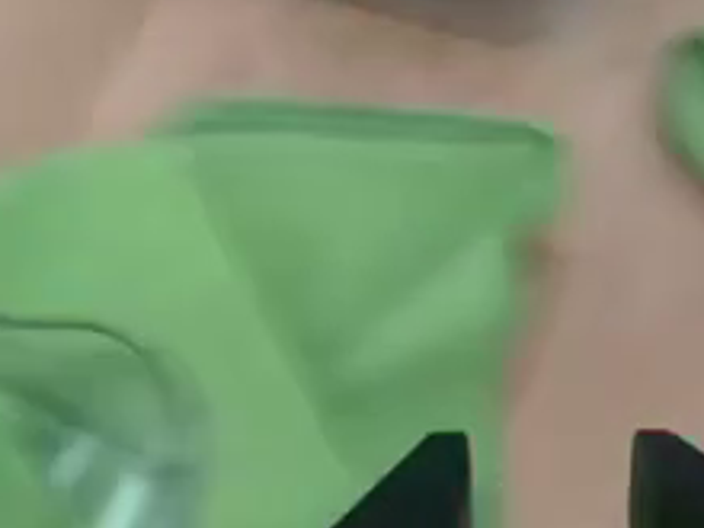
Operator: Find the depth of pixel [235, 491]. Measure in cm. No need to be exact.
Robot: 31 centimetres.
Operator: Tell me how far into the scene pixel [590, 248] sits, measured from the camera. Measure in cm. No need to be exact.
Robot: 41 centimetres.
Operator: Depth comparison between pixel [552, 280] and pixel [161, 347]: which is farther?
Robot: Pixel [552, 280].
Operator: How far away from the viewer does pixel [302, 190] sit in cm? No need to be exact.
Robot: 38 centimetres.
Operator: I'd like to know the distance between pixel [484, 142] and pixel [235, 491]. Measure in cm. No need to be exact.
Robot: 16 centimetres.
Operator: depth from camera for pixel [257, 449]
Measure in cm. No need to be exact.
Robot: 32 centimetres.
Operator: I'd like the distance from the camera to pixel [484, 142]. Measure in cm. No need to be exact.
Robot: 39 centimetres.
